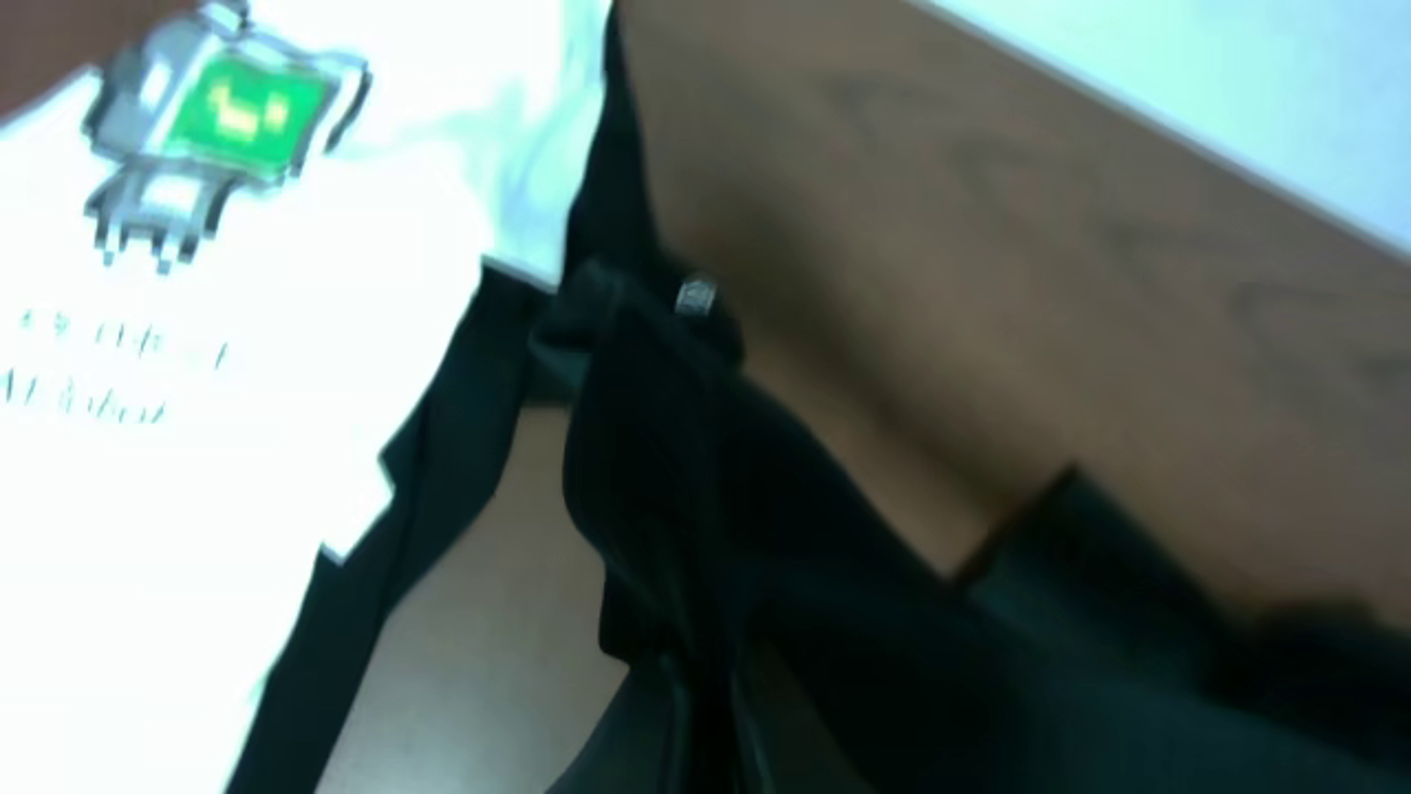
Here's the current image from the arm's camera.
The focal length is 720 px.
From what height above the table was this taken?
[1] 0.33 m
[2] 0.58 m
[1]
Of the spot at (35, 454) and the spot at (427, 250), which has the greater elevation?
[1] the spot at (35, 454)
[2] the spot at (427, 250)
[2]
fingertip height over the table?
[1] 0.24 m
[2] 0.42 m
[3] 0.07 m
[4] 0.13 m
[1]
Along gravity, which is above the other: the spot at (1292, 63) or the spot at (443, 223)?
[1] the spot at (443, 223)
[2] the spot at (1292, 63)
[2]
